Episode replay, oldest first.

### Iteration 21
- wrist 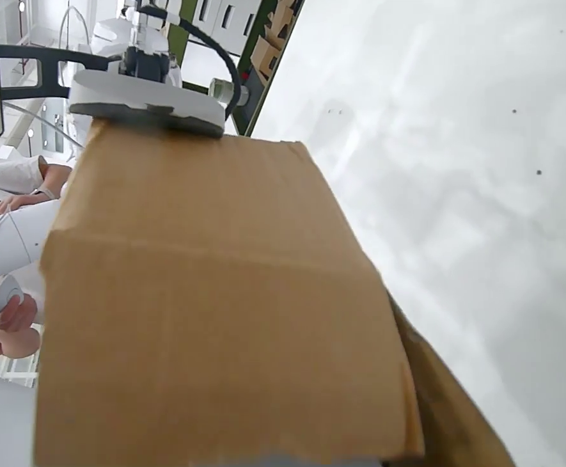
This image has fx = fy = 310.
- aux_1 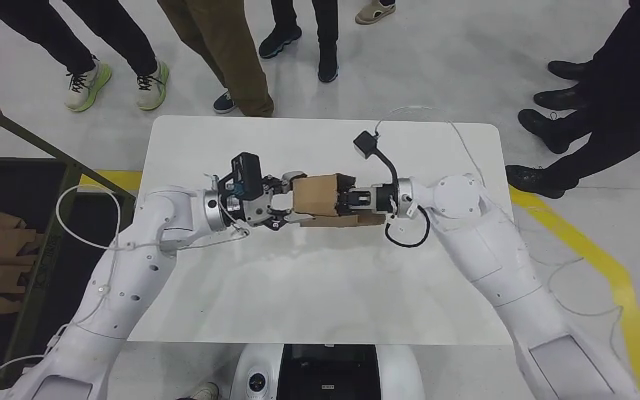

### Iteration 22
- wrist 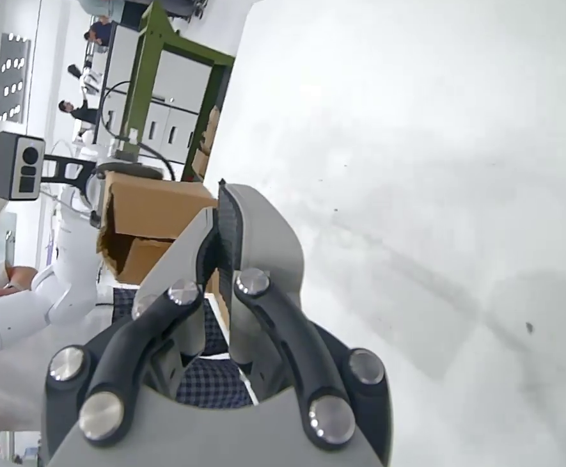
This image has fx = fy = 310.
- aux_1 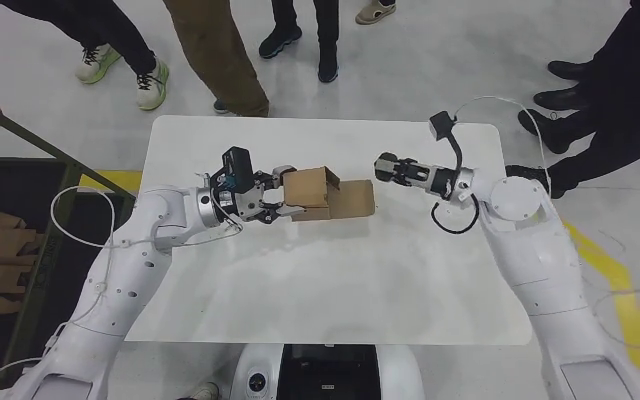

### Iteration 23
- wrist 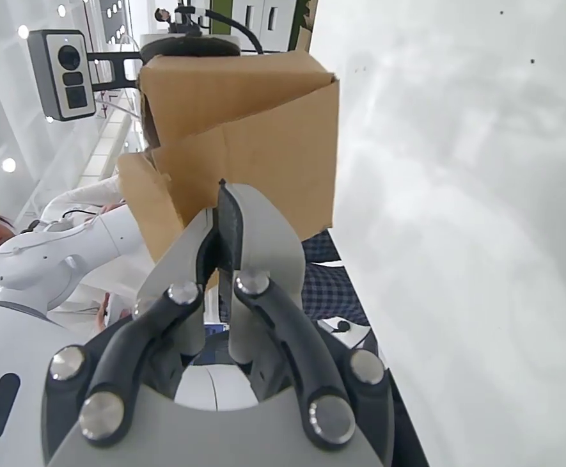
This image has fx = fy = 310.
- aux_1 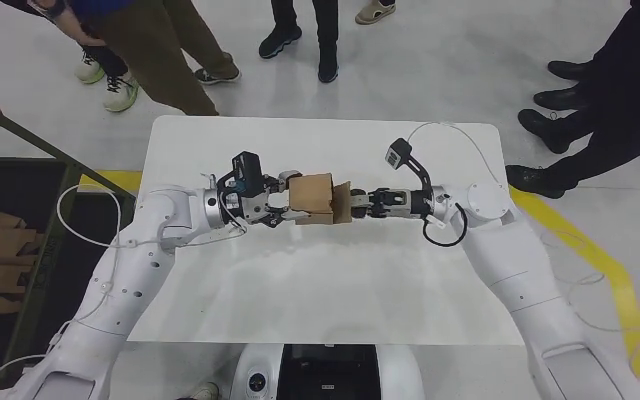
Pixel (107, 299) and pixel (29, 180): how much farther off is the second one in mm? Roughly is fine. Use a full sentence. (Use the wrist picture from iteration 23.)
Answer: How much farther pixel (29, 180) is than pixel (107, 299) from the camera: 3353 mm.
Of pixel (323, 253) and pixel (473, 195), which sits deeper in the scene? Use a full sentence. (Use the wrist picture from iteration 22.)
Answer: Between pixel (323, 253) and pixel (473, 195), the greater distance from the camera belongs to pixel (323, 253).
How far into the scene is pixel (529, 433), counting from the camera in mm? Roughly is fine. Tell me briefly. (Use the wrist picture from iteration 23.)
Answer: Along the camera's viewing axis, pixel (529, 433) is 224 mm out.
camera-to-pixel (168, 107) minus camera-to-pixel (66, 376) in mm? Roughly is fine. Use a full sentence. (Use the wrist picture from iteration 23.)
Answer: How much farther pixel (168, 107) is than pixel (66, 376) from the camera: 68 mm.
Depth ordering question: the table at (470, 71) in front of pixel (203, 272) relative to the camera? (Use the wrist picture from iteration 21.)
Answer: No
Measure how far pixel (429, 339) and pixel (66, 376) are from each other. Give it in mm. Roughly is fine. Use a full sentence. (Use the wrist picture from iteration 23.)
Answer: Pixel (66, 376) lies at a distance from pixel (429, 339) of about 329 mm.
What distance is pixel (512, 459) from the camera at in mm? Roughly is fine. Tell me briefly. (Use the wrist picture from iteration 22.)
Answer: Pixel (512, 459) lies at roughly 215 mm from the camera.
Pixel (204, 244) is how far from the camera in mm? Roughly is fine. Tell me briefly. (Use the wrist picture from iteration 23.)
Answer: Pixel (204, 244) sits 103 mm from the camera.
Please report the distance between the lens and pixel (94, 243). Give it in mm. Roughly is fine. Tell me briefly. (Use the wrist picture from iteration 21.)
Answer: Pixel (94, 243) has a depth from the camera of 58 mm.
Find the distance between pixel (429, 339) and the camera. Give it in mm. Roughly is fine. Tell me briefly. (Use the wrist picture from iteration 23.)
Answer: In camera coordinates, pixel (429, 339) has a depth of 324 mm.
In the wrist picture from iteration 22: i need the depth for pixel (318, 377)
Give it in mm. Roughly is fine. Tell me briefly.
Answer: In camera coordinates, pixel (318, 377) has a depth of 68 mm.
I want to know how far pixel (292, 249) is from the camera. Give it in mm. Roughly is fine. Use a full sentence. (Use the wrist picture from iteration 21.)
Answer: The distance between the camera and pixel (292, 249) comes out to 77 mm.
